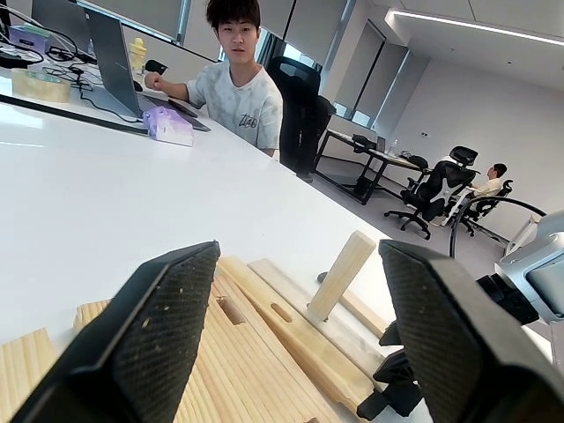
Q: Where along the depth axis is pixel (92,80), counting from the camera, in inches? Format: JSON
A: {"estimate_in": 36.0}
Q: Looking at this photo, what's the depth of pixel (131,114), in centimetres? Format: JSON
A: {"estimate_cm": 75.7}
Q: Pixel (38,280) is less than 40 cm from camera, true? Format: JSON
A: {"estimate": true}
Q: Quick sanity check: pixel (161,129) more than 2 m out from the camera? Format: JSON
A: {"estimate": false}
